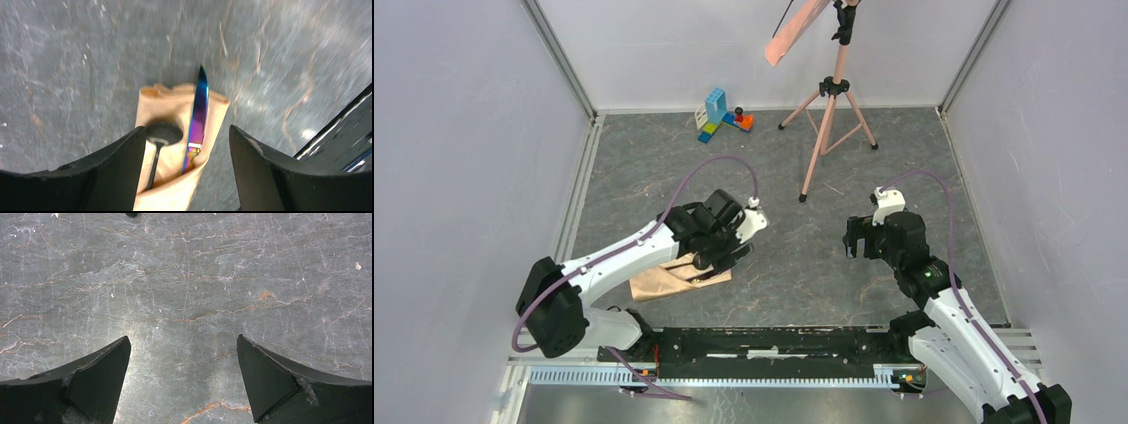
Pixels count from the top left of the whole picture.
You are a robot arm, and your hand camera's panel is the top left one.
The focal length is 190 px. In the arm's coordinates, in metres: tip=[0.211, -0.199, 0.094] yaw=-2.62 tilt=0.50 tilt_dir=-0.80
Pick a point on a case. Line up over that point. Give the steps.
Case: pixel (173, 103)
Spot straight below the gripper: (195, 97)
Gap right in the image ≈ -0.025 m
Gap up in the image ≈ -0.005 m
Image right, in the arm's axes = (cos(yaw), sin(yaw)) = (cos(-2.62), sin(-2.62)) = (-0.867, -0.498)
Image up, in the arm's axes = (-sin(yaw), cos(yaw)) = (0.498, -0.867)
Move = gap right · image right + gap up · image up = -0.025 · (-0.867, -0.498) + (-0.005) · (0.498, -0.867) = (0.019, 0.017) m
Goal = tip + move = (0.211, -0.199) + (0.019, 0.017) = (0.230, -0.182) m
Length of the move = √(0.019² + 0.017²) = 0.025 m
Lined up already (within 0.02 m)? 0.025 ≥ 0.02, so no
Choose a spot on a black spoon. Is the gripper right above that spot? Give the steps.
Black spoon: pixel (162, 134)
Spot straight below the gripper: (195, 97)
Gap right in the image ≈ -0.039 m
Gap up in the image ≈ -0.044 m
Image right, in the arm's axes = (cos(yaw), sin(yaw)) = (cos(-2.62), sin(-2.62)) = (-0.867, -0.498)
Image up, in the arm's axes = (-sin(yaw), cos(yaw)) = (0.498, -0.867)
Move = gap right · image right + gap up · image up = -0.039 · (-0.867, -0.498) + (-0.044) · (0.498, -0.867) = (0.012, 0.058) m
Goal = tip + move = (0.211, -0.199) + (0.012, 0.058) = (0.223, -0.141) m
Length of the move = √(0.012² + 0.058²) = 0.059 m
Lined up (within 0.02 m)? 0.059 ≥ 0.02, so no
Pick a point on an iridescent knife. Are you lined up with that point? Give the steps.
Iridescent knife: pixel (198, 112)
Spot straight below the gripper: (195, 97)
Gap right in the image ≈ 0.003 m
Gap up in the image ≈ -0.018 m
Image right, in the arm's axes = (cos(yaw), sin(yaw)) = (cos(-2.62), sin(-2.62)) = (-0.867, -0.498)
Image up, in the arm's axes = (-sin(yaw), cos(yaw)) = (0.498, -0.867)
Move = gap right · image right + gap up · image up = 0.003 · (-0.867, -0.498) + (-0.018) · (0.498, -0.867) = (-0.012, 0.014) m
Goal = tip + move = (0.211, -0.199) + (-0.012, 0.014) = (0.199, -0.185) m
Length of the move = √((-0.012)² + 0.014²) = 0.018 m
Lined up (within 0.02 m)? 0.018 < 0.02, so yes
